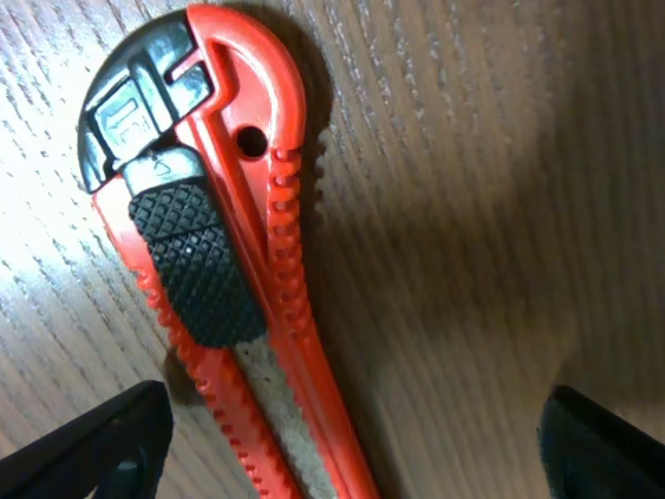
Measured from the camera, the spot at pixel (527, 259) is 3.3 in away.
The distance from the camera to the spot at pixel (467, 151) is 3.0 in.
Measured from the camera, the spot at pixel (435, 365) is 3.7 in away.
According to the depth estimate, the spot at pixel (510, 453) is 4.1 in from the camera.
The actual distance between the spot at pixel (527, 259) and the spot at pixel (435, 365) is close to 1.2 in.
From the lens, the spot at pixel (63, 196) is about 3.3 in away.
